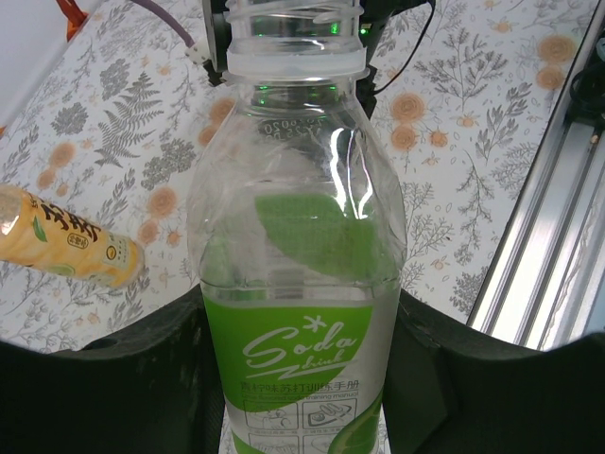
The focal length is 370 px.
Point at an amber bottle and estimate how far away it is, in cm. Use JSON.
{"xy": [65, 241], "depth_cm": 33.6}
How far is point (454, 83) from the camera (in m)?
0.440
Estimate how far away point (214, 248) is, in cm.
8.6
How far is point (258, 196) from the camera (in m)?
0.082
